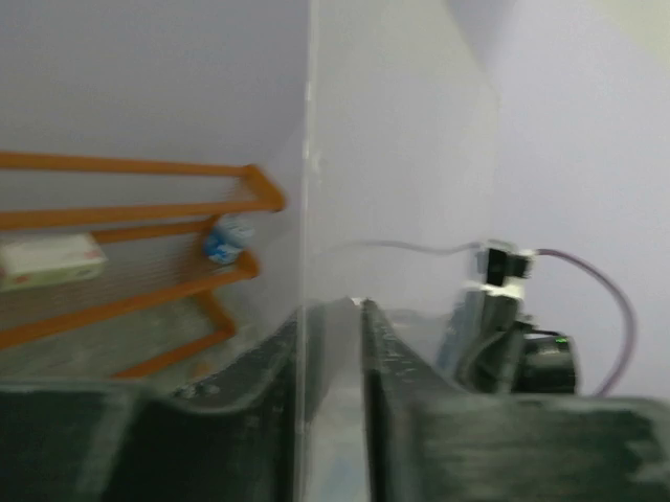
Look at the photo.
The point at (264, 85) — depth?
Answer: 789 mm
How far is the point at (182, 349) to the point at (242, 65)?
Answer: 491 mm
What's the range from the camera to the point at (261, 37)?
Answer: 701 mm
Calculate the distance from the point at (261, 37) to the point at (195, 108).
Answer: 150 mm
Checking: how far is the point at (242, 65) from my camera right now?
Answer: 718 mm
